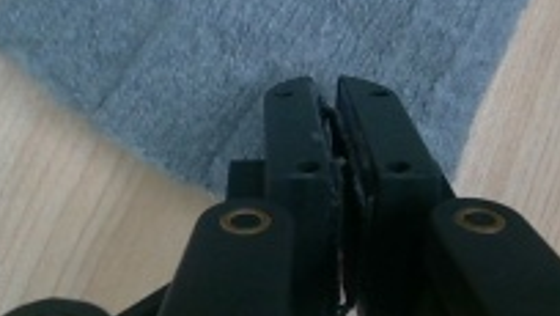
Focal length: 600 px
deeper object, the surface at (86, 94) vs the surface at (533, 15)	surface at (533, 15)
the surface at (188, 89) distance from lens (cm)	11.7
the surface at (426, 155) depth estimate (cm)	8.6
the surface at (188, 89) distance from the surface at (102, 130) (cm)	1.8
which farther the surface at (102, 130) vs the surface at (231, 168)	surface at (102, 130)
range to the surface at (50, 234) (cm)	11.4
